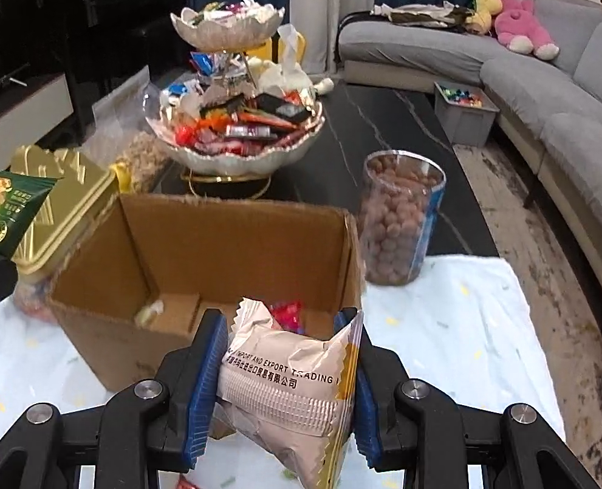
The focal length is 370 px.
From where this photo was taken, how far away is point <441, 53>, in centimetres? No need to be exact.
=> 160 centimetres
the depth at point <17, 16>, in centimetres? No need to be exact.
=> 114 centimetres
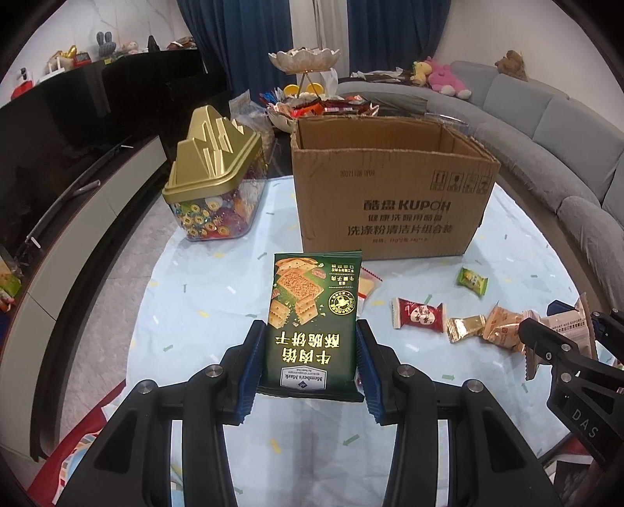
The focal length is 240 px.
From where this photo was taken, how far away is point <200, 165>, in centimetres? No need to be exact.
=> 28 centimetres
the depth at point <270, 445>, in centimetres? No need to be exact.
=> 17 centimetres
